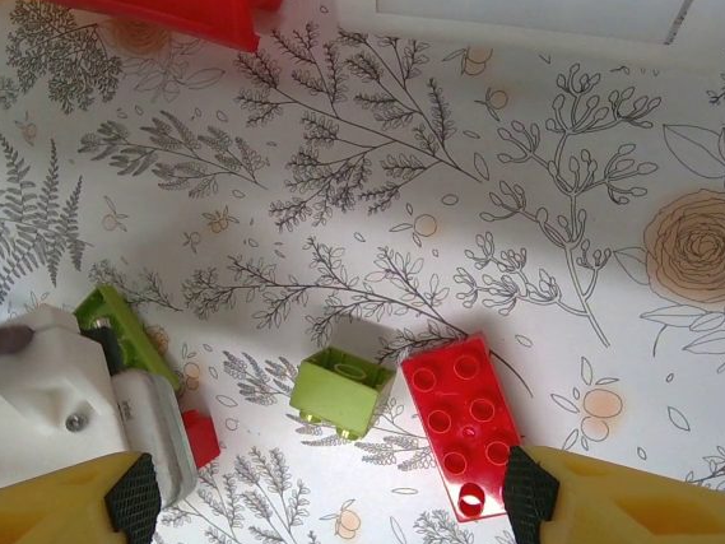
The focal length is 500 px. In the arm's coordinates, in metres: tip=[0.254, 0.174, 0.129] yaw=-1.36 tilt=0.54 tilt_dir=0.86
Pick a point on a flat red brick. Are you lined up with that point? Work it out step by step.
Flat red brick: pixel (465, 423)
Spot straight below the gripper: (417, 374)
Gap right in the picture ≈ 0.017 m
Gap up in the picture ≈ -0.018 m
Picture right, in the arm's axes = (cos(yaw), sin(yaw)) = (cos(-1.36), sin(-1.36)) = (0.209, -0.978)
Picture up, in the arm's axes = (-sin(yaw), cos(yaw)) = (0.978, 0.209)
Move = gap right × picture right + gap up × picture up = 0.017 × (0.209, -0.978) + (-0.018) × (0.978, 0.209) = (-0.014, -0.020) m
Target = tip + move = (0.254, 0.174) + (-0.014, -0.020) = (0.240, 0.154) m
Distance to move = √((-0.014)² + (-0.020)²) = 0.024 m
Lined up (within 0.02 m)? 0.024 ≥ 0.02, so no
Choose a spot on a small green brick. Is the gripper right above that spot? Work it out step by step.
Small green brick: pixel (343, 391)
Spot straight below the gripper: (417, 374)
Gap right in the picture ≈ -0.026 m
Gap up in the picture ≈ -0.006 m
Picture right, in the arm's axes = (cos(yaw), sin(yaw)) = (cos(-1.36), sin(-1.36)) = (0.209, -0.978)
Picture up, in the arm's axes = (-sin(yaw), cos(yaw)) = (0.978, 0.209)
Move = gap right × picture right + gap up × picture up = -0.026 × (0.209, -0.978) + (-0.006) × (0.978, 0.209) = (-0.011, 0.024) m
Target = tip + move = (0.254, 0.174) + (-0.011, 0.024) = (0.243, 0.198) m
Distance to move = √((-0.011)² + 0.024²) = 0.026 m
Lined up (within 0.02 m)? 0.026 ≥ 0.02, so no
